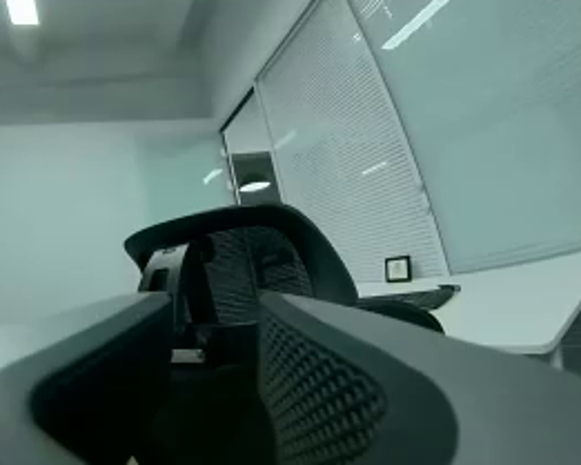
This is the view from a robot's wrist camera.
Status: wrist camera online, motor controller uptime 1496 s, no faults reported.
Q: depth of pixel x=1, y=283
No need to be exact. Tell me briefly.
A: The camera is 2.2 m from pixel x=1, y=283.
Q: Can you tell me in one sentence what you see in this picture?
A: I see a black office chair beyond my gripper's fingers, beside a white desk with a small dark-framed object on it, in a room with glass panels and blinds.
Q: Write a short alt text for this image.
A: A tilted, low view past gripper fingers toward a black chair and a white desk.
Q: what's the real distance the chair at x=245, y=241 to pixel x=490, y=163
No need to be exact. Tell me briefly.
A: My estimate is 1.1 m.
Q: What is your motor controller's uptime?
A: My motor controller's uptime is 1496 s.
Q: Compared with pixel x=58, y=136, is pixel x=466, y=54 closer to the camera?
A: yep
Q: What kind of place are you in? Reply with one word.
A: Office
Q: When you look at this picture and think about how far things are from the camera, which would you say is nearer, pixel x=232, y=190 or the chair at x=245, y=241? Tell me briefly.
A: The chair at x=245, y=241 is closer to the camera.
